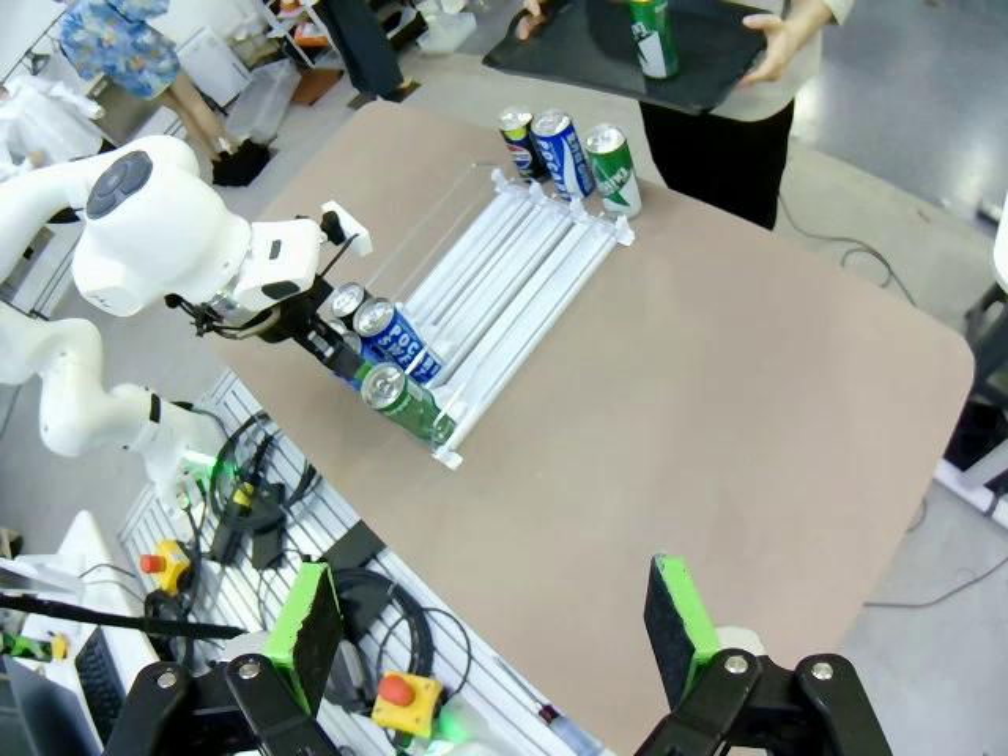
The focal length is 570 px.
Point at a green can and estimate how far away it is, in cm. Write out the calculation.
Position in the image: (389, 392)
Edges: (395, 420), (423, 388)
Size in the image = √((423 - 395)² + (420 - 388)²) = 43 px
Physical size ≈ 4.5 cm
Depth = focal length × physical size / size in the image = 570 × 4.5 / 43 = 59.7 cm
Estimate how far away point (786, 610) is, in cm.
49.3
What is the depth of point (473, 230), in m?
0.817
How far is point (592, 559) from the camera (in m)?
0.585
